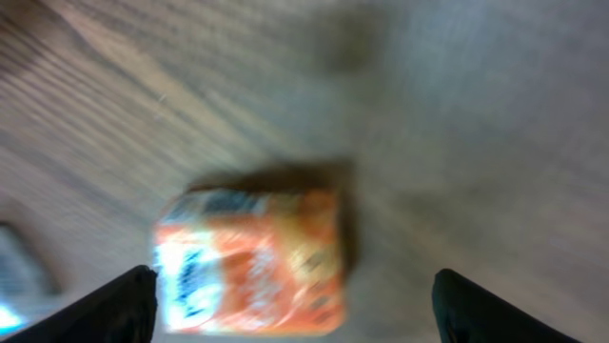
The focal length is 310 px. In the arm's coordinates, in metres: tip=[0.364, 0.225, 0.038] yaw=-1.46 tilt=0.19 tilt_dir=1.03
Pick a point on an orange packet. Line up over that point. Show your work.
Orange packet: pixel (250, 261)
Going straight down, the gripper lands at: (309, 250)
Offset right in the picture ~ -0.022 m
Offset up in the picture ~ -0.006 m
Picture right, in the arm's axes = (cos(yaw), sin(yaw)) = (cos(-1.46), sin(-1.46)) = (0.111, -0.994)
Picture up, in the arm's axes = (-sin(yaw), cos(yaw)) = (0.994, 0.111)
Move = offset right * picture right + offset up * picture up = -0.022 * (0.111, -0.994) + (-0.006) * (0.994, 0.111) = (-0.008, 0.021) m
Goal = tip + move = (0.364, 0.225) + (-0.008, 0.021) = (0.356, 0.246) m
Length of the move = sqrt((-0.008)**2 + 0.021**2) = 0.022 m
Lined up already (within 0.02 m)? 0.022 >= 0.02, so no
